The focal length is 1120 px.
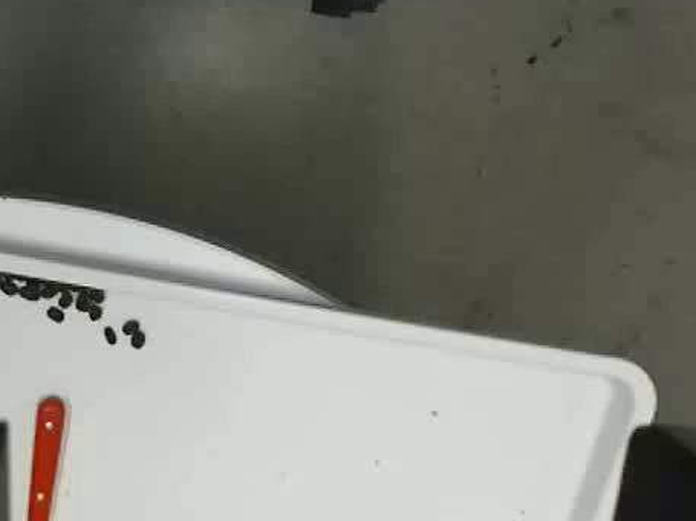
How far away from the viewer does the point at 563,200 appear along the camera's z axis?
1475mm

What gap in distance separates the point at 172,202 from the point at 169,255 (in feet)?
2.463

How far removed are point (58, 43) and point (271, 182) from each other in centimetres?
31.2

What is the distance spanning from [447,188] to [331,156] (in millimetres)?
148

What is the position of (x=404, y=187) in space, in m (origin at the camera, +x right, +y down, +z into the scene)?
(0.064, -0.089, 1.441)

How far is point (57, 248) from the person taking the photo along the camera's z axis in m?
0.660

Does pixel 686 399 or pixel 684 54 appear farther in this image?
pixel 686 399

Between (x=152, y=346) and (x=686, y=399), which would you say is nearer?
(x=152, y=346)

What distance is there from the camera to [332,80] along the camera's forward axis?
1400 millimetres

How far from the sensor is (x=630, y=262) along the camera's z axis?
4.947ft

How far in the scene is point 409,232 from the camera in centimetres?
145.5

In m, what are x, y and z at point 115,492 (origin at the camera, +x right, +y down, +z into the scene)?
(-0.146, 0.149, 0.699)

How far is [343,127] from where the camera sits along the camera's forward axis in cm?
141.4

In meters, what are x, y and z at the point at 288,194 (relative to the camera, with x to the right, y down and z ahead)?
(-0.076, -0.082, 1.426)

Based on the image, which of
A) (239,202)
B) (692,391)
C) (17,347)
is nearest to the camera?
(17,347)

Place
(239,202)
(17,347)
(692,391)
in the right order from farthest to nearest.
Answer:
(692,391) > (239,202) > (17,347)

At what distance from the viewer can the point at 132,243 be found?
2.190 feet

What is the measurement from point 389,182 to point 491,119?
0.456 feet

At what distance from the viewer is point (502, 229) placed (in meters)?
1.473

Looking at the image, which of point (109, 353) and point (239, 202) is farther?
point (239, 202)

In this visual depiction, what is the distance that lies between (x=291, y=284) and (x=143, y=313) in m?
0.091

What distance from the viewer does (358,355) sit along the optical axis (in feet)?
2.295
